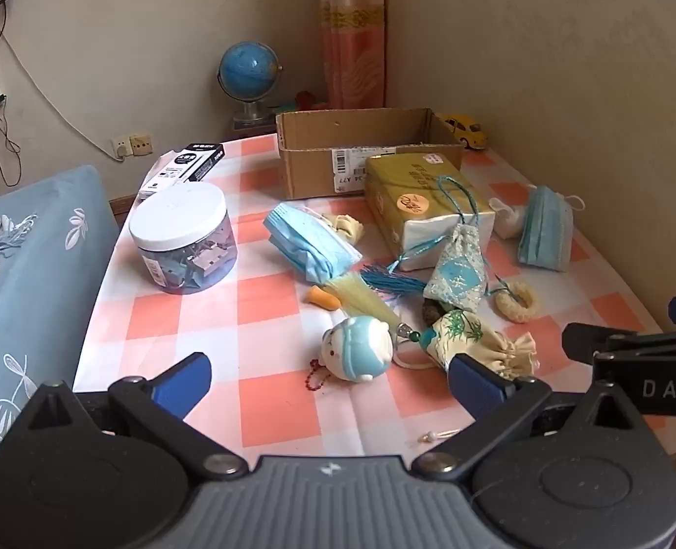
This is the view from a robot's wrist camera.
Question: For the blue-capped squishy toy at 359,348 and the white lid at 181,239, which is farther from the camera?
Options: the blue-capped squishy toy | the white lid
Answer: the white lid

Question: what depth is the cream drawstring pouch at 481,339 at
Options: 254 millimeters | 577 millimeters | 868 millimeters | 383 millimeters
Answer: 254 millimeters

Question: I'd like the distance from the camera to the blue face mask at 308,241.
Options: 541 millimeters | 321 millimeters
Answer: 321 millimeters

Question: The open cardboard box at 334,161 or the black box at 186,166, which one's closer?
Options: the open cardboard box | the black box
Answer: the open cardboard box

